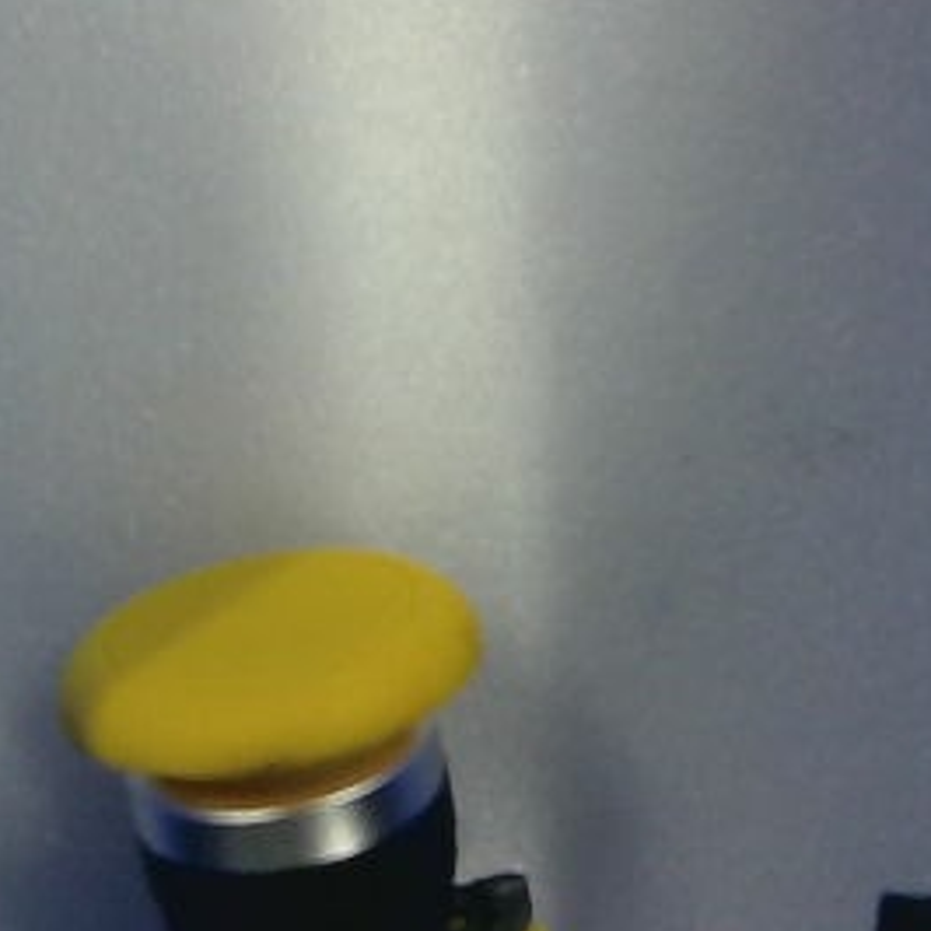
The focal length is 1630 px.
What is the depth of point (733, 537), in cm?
16.9
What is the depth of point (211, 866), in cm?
14.2
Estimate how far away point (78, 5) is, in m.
0.159
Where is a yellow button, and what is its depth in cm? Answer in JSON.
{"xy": [271, 666], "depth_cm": 14.5}
